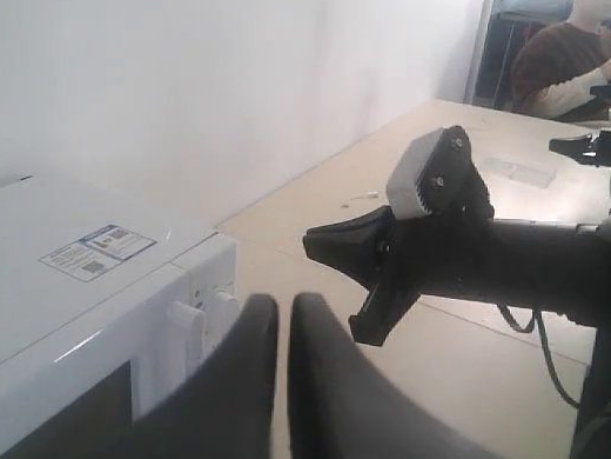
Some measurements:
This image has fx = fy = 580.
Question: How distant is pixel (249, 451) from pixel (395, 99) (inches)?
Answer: 70.5

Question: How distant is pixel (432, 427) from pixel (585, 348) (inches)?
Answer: 37.1

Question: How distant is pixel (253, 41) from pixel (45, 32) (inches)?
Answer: 17.3

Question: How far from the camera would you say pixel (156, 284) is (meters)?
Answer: 0.516

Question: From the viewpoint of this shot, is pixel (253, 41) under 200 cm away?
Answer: yes

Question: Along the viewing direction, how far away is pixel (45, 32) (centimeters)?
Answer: 66.5

